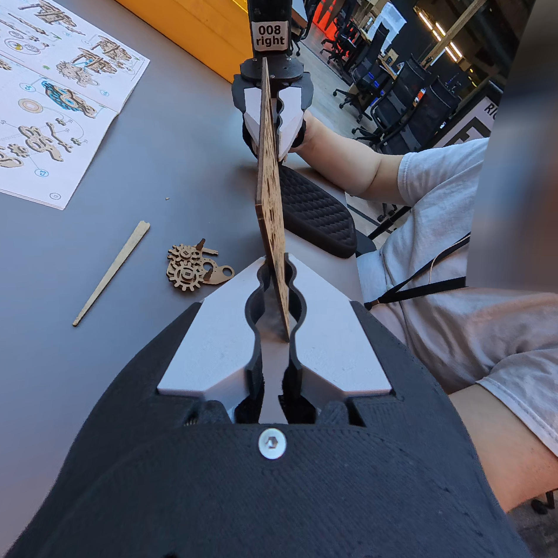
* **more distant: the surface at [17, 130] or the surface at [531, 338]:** surface at [531, 338]
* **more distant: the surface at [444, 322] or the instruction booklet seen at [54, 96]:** surface at [444, 322]
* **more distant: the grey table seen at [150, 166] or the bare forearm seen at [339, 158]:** bare forearm
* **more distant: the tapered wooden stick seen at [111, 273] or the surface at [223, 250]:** surface at [223, 250]
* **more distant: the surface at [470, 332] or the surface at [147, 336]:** surface at [470, 332]
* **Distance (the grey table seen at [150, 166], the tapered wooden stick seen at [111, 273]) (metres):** 0.138
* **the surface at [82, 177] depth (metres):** 0.210
